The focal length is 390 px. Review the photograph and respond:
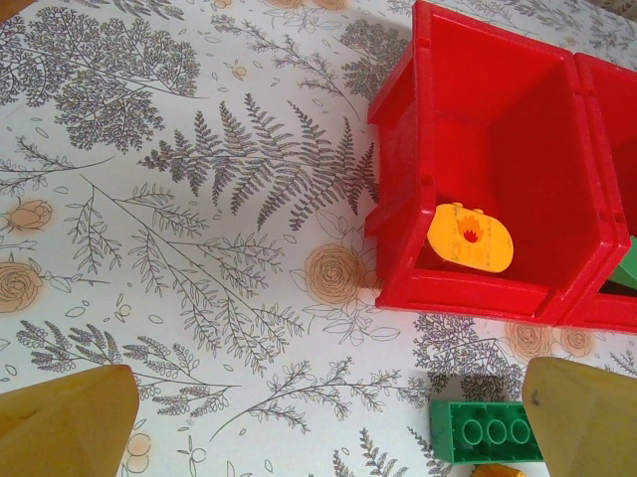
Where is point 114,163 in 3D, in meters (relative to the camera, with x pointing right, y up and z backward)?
(-0.125, 0.046, -0.232)

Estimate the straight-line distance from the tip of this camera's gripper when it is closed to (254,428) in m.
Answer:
0.137

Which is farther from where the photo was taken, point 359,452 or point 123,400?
point 359,452

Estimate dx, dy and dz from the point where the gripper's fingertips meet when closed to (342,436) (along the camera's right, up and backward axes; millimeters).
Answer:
(10, -77, -123)

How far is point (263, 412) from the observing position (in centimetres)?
21.0

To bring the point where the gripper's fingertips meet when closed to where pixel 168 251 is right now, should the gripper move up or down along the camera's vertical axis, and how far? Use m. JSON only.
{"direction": "up", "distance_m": 0.027}

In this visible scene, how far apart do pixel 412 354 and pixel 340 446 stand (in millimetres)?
70

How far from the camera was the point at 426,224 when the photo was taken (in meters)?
0.190

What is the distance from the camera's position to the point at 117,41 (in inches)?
10.20

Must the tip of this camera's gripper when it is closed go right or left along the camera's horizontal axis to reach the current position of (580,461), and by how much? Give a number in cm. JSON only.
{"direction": "right", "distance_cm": 4.8}

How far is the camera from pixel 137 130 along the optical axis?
24.3cm

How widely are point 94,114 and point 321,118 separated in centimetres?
14.9

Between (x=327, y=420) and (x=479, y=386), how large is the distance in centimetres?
10.4

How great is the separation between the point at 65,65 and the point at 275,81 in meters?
0.135

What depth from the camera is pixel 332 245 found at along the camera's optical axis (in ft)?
0.831

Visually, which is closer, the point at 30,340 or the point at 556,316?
the point at 30,340

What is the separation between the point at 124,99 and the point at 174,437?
20.4cm

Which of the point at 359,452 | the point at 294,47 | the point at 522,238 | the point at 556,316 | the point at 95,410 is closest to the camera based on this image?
the point at 95,410

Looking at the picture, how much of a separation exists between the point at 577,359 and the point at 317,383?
7.68 inches

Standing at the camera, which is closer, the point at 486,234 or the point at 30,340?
the point at 30,340

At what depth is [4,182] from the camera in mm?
212

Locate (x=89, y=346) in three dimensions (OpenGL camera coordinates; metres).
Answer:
(-0.120, -0.055, -0.198)

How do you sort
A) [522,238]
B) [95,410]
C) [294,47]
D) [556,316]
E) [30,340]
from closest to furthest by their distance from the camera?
1. [95,410]
2. [30,340]
3. [556,316]
4. [522,238]
5. [294,47]

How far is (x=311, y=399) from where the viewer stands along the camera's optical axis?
0.219m

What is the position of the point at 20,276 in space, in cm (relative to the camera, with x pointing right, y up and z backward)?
(-15.7, -2.0, -20.0)

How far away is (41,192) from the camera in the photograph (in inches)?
8.49

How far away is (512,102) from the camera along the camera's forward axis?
11.46 inches
